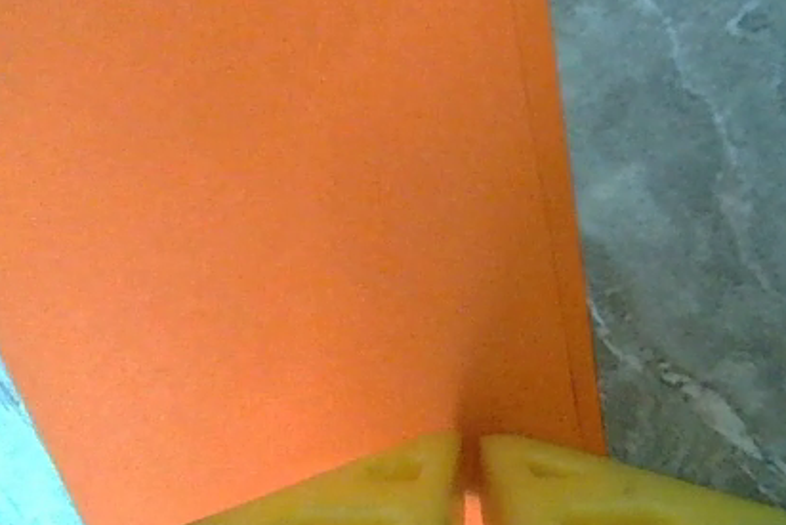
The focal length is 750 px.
### Tell me the horizontal and vertical moves to align the end effector with the orange sheet located at (214,65). Answer in a sentence.
The planar move that aligns the end effector with the orange sheet located at (214,65) is 1.1in to the left and 2.0in up.

